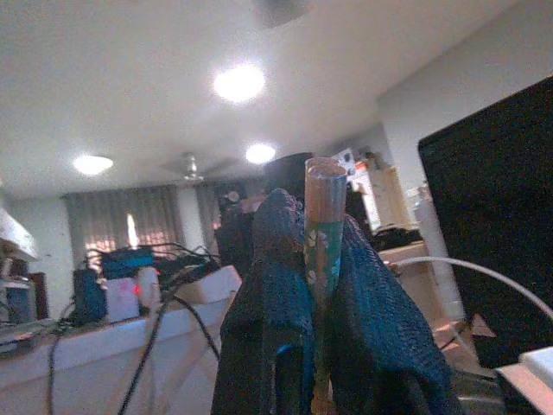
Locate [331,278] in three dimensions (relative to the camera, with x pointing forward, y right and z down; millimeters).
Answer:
(70, 10, 14)

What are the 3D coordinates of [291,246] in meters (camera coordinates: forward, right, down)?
(0.076, 0.002, 0.008)

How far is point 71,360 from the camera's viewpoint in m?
0.452

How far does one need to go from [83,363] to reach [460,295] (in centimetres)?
63.3

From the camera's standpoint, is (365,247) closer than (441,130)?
Yes

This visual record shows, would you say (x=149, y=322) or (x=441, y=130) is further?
(x=441, y=130)

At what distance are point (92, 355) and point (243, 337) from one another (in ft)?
1.644

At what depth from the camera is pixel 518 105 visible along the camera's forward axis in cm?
52.1

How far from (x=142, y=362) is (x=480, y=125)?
62.7 cm

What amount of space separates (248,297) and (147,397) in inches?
21.15

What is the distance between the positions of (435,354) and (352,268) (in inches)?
0.80

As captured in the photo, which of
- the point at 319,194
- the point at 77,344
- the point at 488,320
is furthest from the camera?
the point at 488,320

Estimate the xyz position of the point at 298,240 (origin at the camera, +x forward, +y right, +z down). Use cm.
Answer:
(7.8, 0.4, 0.7)

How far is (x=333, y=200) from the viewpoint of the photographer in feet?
0.213

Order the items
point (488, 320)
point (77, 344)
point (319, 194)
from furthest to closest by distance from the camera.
point (488, 320)
point (77, 344)
point (319, 194)

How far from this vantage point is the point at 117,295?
537 mm

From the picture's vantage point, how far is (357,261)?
0.231ft

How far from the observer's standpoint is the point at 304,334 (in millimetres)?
60

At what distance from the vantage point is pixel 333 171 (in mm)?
65

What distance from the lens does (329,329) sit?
0.070 m

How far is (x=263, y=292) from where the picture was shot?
0.065 meters

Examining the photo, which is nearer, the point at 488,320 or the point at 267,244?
the point at 267,244

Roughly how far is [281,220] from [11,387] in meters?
0.530
